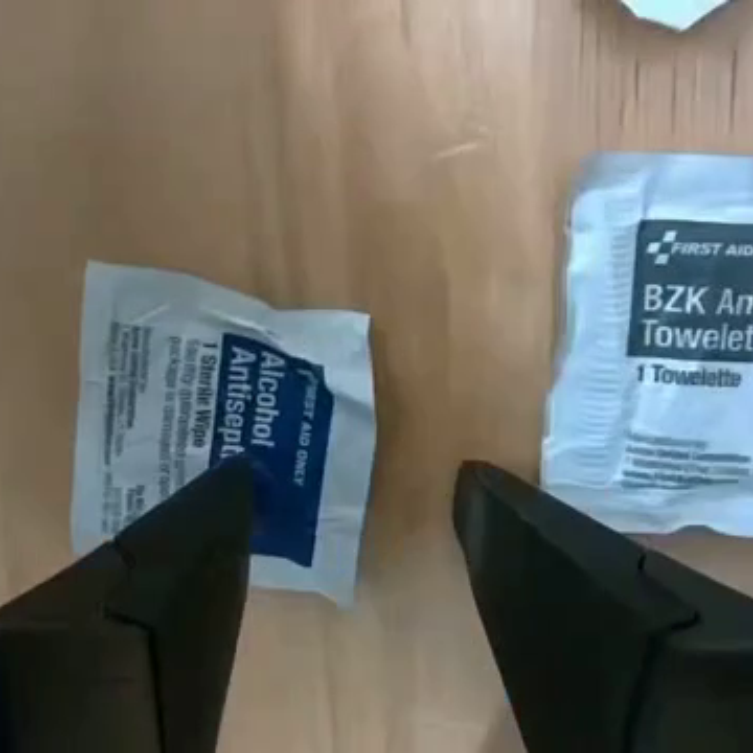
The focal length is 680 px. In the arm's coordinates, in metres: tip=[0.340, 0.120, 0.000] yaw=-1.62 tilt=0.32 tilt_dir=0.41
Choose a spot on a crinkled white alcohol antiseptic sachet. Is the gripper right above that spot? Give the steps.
Crinkled white alcohol antiseptic sachet: at (224, 427)
Going straight down, the gripper lands at: (370, 501)
Error right in the picture ≈ -0.023 m
Error up in the picture ≈ 0.013 m
Picture right, in the arm's axes = (cos(yaw), sin(yaw)) = (cos(-1.62), sin(-1.62)) = (-0.049, -0.999)
Picture up, in the arm's axes = (-sin(yaw), cos(yaw)) = (0.999, -0.049)
Move = error right · picture right + error up · picture up = -0.023 · (-0.049, -0.999) + 0.013 · (0.999, -0.049) = (0.014, 0.022) m
Goal = tip + move = (0.340, 0.120) + (0.014, 0.022) = (0.354, 0.142) m
Length of the move = √(0.014² + 0.022²) = 0.026 m
Lined up (within 0.02 m)? 0.026 ≥ 0.02, so no
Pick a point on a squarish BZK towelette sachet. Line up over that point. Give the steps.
Squarish BZK towelette sachet: at (741, 344)
Going straight down, the gripper lands at: (370, 501)
Error right in the picture ≈ 0.053 m
Error up in the picture ≈ 0.026 m
Picture right, in the arm's axes = (cos(yaw), sin(yaw)) = (cos(-1.62), sin(-1.62)) = (-0.049, -0.999)
Picture up, in the arm's axes = (-sin(yaw), cos(yaw)) = (0.999, -0.049)
Move = error right · picture right + error up · picture up = 0.053 · (-0.049, -0.999) + 0.026 · (0.999, -0.049) = (0.023, -0.054) m
Goal = tip + move = (0.340, 0.120) + (0.023, -0.054) = (0.363, 0.066) m
Length of the move = √(0.023² + (-0.054)²) = 0.059 m
Lined up already (within 0.02 m)? 0.059 ≥ 0.02, so no
